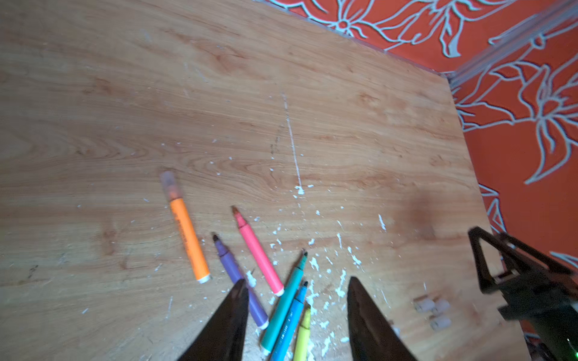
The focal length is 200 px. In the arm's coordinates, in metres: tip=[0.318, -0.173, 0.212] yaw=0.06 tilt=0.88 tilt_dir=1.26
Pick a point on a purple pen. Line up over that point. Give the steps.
Purple pen: pixel (227, 258)
Where the gripper would land: (232, 265)
Offset right in the image ≈ -0.008 m
Offset up in the image ≈ 0.007 m
Image right, in the arm's axes = (cos(yaw), sin(yaw)) = (cos(0.06), sin(0.06)) = (0.998, 0.060)
Image up, in the arm's axes = (-sin(yaw), cos(yaw)) = (-0.060, 0.998)
Move = offset right × image right + offset up × image up = -0.008 × (0.998, 0.060) + 0.007 × (-0.060, 0.998) = (-0.008, 0.007) m
New position = tip + move = (0.318, -0.173) + (-0.008, 0.007) = (0.310, -0.166) m
Length of the move = √((-0.008)² + 0.007²) = 0.011 m
Lined up already (within 0.02 m)? 0.011 < 0.02, so yes
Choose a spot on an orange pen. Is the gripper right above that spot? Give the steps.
Orange pen: pixel (171, 189)
Where the gripper would land: (232, 265)
Offset right in the image ≈ -0.082 m
Offset up in the image ≈ 0.084 m
Image right, in the arm's axes = (cos(yaw), sin(yaw)) = (cos(0.06), sin(0.06)) = (0.998, 0.060)
Image up, in the arm's axes = (-sin(yaw), cos(yaw)) = (-0.060, 0.998)
Move = offset right × image right + offset up × image up = -0.082 × (0.998, 0.060) + 0.084 × (-0.060, 0.998) = (-0.087, 0.079) m
New position = tip + move = (0.318, -0.173) + (-0.087, 0.079) = (0.231, -0.094) m
Length of the move = √((-0.087)² + 0.079²) = 0.118 m
Lined up (within 0.02 m)? 0.118 ≥ 0.02, so no
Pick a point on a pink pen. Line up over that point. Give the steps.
Pink pen: pixel (263, 263)
Where the gripper would land: (232, 265)
Offset right in the image ≈ 0.040 m
Offset up in the image ≈ 0.000 m
Image right, in the arm's axes = (cos(yaw), sin(yaw)) = (cos(0.06), sin(0.06)) = (0.998, 0.060)
Image up, in the arm's axes = (-sin(yaw), cos(yaw)) = (-0.060, 0.998)
Move = offset right × image right + offset up × image up = 0.040 × (0.998, 0.060) + 0.000 × (-0.060, 0.998) = (0.040, 0.002) m
New position = tip + move = (0.318, -0.173) + (0.040, 0.002) = (0.358, -0.171) m
Length of the move = √(0.040² + 0.002²) = 0.040 m
Lined up already (within 0.02 m)? 0.040 ≥ 0.02, so no
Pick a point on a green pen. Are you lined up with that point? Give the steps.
Green pen: pixel (275, 324)
Where the gripper would land: (232, 265)
Offset right in the image ≈ 0.058 m
Offset up in the image ≈ -0.067 m
Image right, in the arm's axes = (cos(yaw), sin(yaw)) = (cos(0.06), sin(0.06)) = (0.998, 0.060)
Image up, in the arm's axes = (-sin(yaw), cos(yaw)) = (-0.060, 0.998)
Move = offset right × image right + offset up × image up = 0.058 × (0.998, 0.060) + (-0.067) × (-0.060, 0.998) = (0.062, -0.063) m
New position = tip + move = (0.318, -0.173) + (0.062, -0.063) = (0.380, -0.236) m
Length of the move = √(0.062² + (-0.063)²) = 0.088 m
Lined up (within 0.02 m)? 0.088 ≥ 0.02, so no
